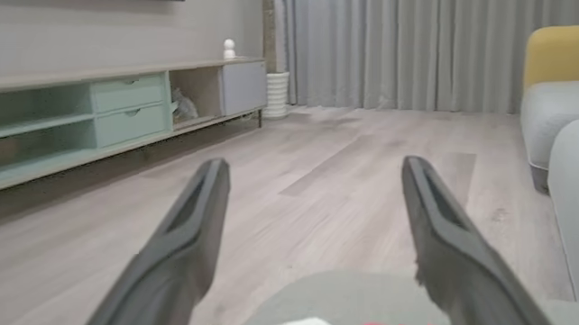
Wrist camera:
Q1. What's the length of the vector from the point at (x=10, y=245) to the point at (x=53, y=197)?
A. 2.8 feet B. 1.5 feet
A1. B.

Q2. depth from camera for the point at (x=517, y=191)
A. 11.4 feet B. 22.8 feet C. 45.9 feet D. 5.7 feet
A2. D.

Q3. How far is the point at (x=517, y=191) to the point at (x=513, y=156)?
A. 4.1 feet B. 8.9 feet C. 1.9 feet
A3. C.

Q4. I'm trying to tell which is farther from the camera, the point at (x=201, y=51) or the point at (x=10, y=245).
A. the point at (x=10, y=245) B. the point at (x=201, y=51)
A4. B.

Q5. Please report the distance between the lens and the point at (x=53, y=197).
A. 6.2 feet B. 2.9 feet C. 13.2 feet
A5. A.

